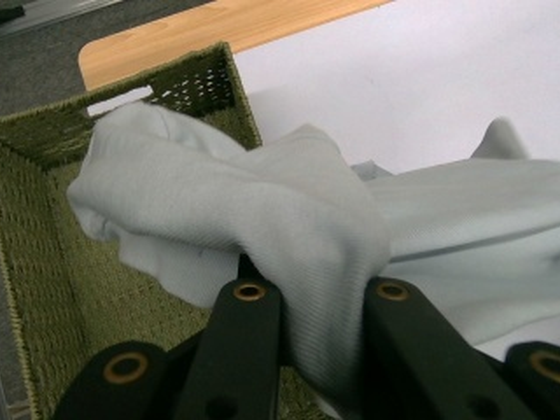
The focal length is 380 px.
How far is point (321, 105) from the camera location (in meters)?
0.48

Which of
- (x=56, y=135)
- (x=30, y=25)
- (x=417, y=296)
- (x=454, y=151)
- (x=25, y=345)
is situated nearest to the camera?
(x=417, y=296)

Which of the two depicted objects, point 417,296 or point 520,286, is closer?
point 417,296

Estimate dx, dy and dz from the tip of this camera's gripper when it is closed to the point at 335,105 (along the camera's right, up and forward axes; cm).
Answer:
(6.5, 13.2, 36.8)

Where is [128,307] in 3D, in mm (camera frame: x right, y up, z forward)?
(-172, -111, 422)

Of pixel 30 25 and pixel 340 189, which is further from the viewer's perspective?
pixel 30 25

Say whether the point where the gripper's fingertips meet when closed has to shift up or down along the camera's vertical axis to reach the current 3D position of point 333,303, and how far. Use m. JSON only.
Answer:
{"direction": "down", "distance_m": 0.017}

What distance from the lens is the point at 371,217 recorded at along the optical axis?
0.09 metres

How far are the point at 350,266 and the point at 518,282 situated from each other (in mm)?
80

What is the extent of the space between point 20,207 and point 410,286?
41.2cm

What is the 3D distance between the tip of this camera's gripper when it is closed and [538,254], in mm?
86

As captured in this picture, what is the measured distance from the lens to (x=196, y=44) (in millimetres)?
498

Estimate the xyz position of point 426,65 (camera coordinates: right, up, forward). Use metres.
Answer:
(0.186, 0.184, 0.493)

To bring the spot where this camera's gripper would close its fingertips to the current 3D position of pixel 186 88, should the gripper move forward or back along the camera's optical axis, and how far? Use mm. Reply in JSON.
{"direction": "forward", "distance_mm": 296}

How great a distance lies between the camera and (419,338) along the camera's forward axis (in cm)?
6.3

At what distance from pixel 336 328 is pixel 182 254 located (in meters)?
0.06

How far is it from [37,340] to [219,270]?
1.019 feet

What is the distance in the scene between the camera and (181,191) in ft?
0.31

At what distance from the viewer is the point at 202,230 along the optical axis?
0.09 meters

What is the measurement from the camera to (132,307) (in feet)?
1.39

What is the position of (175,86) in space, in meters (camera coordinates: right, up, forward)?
(-0.111, 0.131, 0.397)

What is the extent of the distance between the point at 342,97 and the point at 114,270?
0.35 m

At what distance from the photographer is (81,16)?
1192mm

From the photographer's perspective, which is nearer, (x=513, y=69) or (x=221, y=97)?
(x=221, y=97)

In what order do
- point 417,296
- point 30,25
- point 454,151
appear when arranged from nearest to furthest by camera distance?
point 417,296 → point 454,151 → point 30,25

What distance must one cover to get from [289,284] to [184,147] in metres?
0.05

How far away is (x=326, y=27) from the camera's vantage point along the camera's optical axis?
49.5 cm
